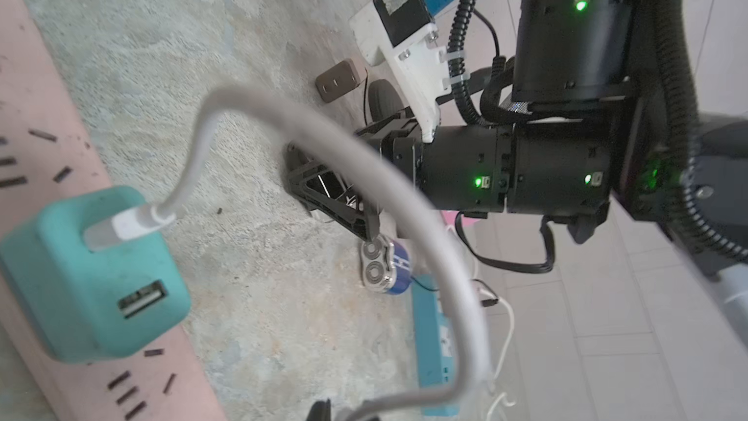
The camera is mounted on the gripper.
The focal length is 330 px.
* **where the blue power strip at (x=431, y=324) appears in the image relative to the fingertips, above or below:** above
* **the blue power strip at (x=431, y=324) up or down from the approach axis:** down
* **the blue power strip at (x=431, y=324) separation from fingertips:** 323 mm
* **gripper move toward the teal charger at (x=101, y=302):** 65 mm left, 31 mm up, 8 mm forward
